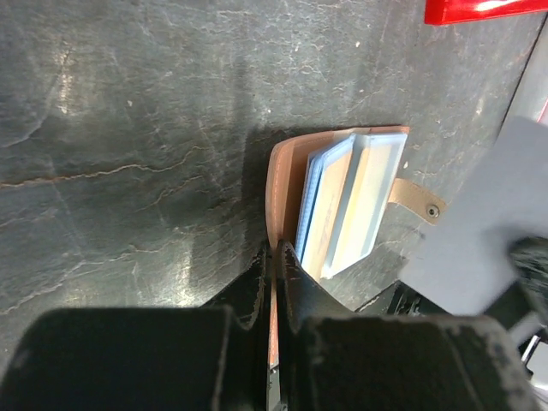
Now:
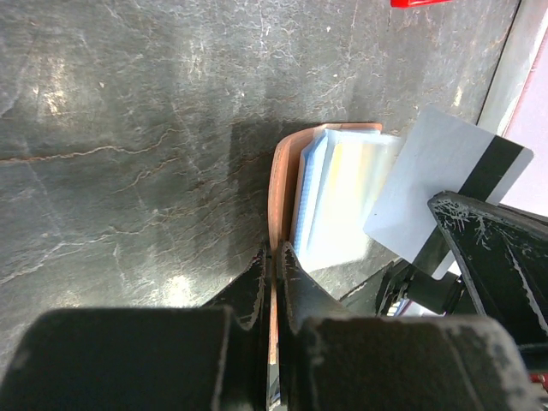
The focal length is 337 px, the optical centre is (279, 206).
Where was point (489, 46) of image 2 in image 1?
[513, 59]
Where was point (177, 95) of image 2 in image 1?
[204, 112]
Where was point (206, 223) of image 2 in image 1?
[226, 240]
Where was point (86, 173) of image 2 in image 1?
[109, 192]
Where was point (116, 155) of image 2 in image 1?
[140, 173]
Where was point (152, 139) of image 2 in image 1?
[177, 157]
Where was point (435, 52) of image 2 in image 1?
[460, 66]
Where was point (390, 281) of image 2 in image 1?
[402, 295]
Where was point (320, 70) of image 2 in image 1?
[347, 86]
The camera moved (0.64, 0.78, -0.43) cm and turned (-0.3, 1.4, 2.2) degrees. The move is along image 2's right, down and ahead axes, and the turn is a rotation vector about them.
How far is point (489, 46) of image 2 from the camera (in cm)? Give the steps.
In image 1: (513, 59)
Lens distortion: small
Corrected for the turn = (513, 59) rotated by (0.3, -1.4, -2.2) degrees = (496, 51)
Parallax in x = 496 - 489 = 7 px, too small to triangulate
Depth ≈ 40.7 cm
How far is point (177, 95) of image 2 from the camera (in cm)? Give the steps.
In image 1: (204, 112)
Lens distortion: small
Corrected for the turn = (204, 112) rotated by (0.3, -1.4, -2.2) degrees = (192, 113)
Parallax in y = 113 - 95 = 18 px
Pixels from centre = 113 - 206 = -93 px
Depth = (focal length * move down - pixels from centre * move ahead) / parallax = (337 * 0.78 - (-93) * (-0.43)) / 18 = (262.86 - 39.99) / 18 = 222.87 / 18 = 12.4 cm
